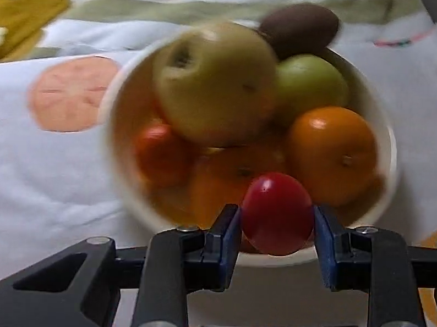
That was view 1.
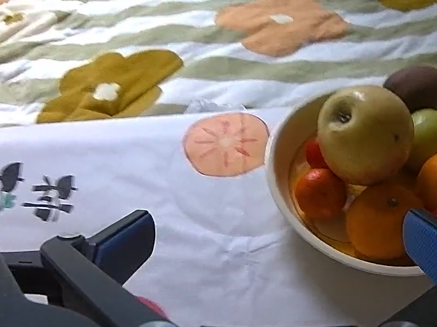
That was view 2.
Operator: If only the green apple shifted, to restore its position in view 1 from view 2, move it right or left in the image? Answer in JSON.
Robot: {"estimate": "left"}
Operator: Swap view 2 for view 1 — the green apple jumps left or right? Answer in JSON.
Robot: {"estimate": "left"}
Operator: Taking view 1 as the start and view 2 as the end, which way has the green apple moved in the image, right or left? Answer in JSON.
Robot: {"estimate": "right"}
